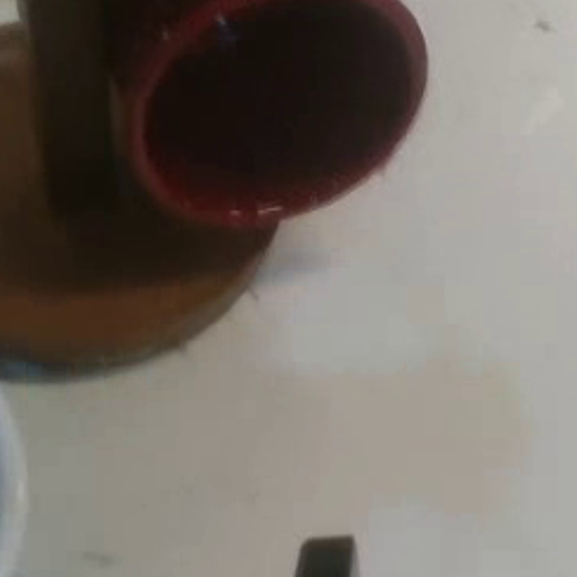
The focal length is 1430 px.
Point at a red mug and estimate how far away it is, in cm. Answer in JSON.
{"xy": [268, 65], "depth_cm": 51.3}
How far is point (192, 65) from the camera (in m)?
0.51
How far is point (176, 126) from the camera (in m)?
0.49
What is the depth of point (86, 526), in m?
0.46
